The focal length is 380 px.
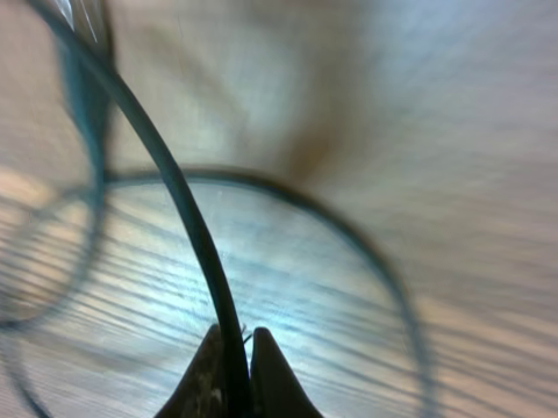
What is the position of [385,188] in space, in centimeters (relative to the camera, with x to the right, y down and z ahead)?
(3.3, -0.6, 11.9)

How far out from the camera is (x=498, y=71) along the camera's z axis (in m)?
0.104

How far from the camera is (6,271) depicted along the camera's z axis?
14.8 cm

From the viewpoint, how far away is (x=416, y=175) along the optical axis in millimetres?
117

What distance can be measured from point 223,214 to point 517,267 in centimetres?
9.6

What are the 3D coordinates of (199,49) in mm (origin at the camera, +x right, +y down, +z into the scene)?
(-23, -47, 108)

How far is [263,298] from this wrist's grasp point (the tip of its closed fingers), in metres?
0.045

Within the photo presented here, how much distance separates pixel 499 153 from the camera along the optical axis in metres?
0.112

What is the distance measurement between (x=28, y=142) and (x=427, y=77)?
130 millimetres

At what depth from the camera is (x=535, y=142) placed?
0.362ft

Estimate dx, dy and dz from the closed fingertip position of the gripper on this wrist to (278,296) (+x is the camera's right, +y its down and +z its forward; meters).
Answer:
(0.007, -0.002, 0.044)

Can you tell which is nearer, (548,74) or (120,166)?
(548,74)

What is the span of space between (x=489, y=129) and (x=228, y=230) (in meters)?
0.085

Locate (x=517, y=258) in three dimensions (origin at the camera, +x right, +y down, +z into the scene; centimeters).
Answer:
(7.5, 1.6, 12.4)

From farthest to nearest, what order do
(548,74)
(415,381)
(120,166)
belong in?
(415,381)
(120,166)
(548,74)

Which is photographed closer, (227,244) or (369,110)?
(369,110)

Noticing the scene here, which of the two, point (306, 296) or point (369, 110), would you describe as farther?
point (306, 296)

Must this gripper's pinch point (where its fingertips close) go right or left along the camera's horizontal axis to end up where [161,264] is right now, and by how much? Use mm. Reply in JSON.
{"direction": "left", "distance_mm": 36}

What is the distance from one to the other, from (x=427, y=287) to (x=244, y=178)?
0.072 m

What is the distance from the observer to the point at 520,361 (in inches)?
5.48

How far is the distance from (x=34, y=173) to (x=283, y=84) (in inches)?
3.71

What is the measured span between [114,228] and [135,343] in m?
0.054

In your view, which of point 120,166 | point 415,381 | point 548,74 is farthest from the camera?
point 415,381

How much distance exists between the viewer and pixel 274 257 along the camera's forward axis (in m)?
0.132

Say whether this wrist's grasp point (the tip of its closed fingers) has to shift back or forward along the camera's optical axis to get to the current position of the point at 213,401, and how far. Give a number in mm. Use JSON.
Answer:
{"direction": "back", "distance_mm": 35}

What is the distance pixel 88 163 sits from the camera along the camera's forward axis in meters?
0.125

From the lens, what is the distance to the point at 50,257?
0.143m
